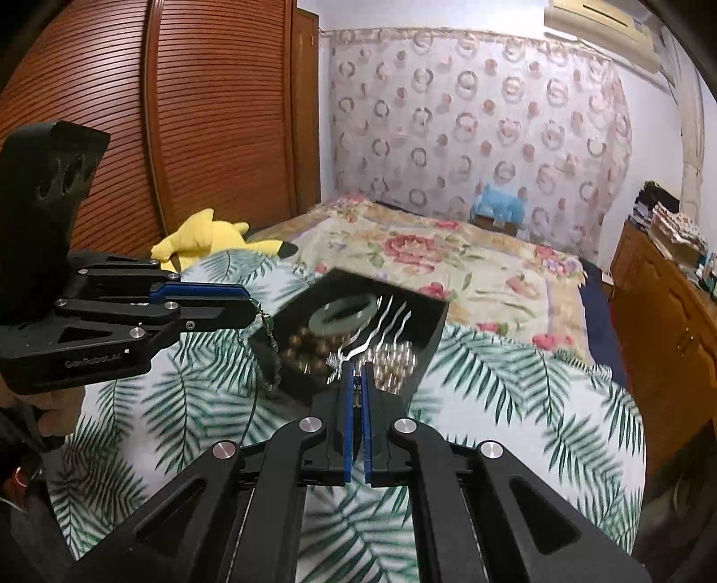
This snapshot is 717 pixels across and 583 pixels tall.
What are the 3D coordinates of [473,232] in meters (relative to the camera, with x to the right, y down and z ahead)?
(0.552, -0.331, 1.206)

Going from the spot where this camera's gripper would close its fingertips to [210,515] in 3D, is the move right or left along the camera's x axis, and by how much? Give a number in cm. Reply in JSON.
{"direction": "left", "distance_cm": 3.4}

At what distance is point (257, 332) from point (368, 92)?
86.29 inches

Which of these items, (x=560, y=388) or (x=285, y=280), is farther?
(x=285, y=280)

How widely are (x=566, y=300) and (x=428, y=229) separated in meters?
0.711

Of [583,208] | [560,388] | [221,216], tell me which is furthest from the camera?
[583,208]

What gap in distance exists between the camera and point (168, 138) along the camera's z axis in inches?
26.06

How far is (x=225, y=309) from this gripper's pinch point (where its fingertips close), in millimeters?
78

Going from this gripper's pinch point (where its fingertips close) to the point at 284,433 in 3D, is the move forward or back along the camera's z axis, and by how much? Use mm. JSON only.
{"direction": "back", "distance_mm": 56}

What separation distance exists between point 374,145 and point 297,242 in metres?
1.382

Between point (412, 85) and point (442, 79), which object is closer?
point (442, 79)

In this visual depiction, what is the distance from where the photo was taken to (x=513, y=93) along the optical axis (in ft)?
3.938

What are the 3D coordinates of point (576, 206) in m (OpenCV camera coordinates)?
(1.488, -0.656, 1.351)

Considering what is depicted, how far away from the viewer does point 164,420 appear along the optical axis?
19.8 cm

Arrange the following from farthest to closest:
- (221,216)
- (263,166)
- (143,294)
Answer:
(263,166) → (221,216) → (143,294)

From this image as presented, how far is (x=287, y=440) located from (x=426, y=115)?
2114 millimetres

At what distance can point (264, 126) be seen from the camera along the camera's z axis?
40.04 inches

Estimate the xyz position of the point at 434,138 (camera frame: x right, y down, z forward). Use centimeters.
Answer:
(54.7, -117.1, 167.4)

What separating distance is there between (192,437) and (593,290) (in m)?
1.334

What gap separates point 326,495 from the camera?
16.0cm

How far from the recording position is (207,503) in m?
0.045

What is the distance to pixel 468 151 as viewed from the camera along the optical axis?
63.55 inches

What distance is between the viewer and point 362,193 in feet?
7.224

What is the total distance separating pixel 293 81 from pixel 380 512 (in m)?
1.535

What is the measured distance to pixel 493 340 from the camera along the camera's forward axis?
0.907 feet

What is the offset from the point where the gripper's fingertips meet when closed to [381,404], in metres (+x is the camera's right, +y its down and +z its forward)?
(0.007, -0.001, -0.037)

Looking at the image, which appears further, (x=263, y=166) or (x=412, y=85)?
(x=412, y=85)
